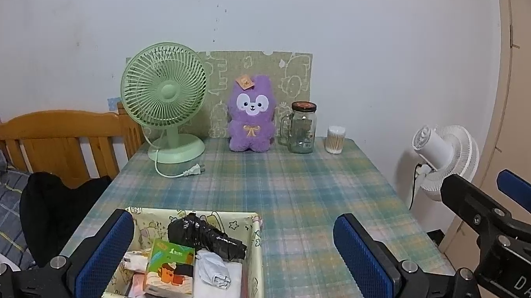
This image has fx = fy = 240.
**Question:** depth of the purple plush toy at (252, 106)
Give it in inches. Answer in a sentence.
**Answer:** From the lens, the purple plush toy at (252, 106) is about 26.3 in away.

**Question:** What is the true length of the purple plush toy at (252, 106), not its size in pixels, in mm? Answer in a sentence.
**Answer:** The physical length of the purple plush toy at (252, 106) comes to roughly 179 mm.

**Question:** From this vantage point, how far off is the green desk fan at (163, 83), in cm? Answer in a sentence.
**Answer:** The camera sees the green desk fan at (163, 83) at a depth of 51.7 cm.

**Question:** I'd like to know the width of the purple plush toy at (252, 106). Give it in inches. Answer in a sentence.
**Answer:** Edge to edge, the purple plush toy at (252, 106) spans 5.0 in.

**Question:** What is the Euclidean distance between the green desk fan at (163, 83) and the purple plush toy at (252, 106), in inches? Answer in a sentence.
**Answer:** The Euclidean distance from the green desk fan at (163, 83) to the purple plush toy at (252, 106) measures 10.3 in.

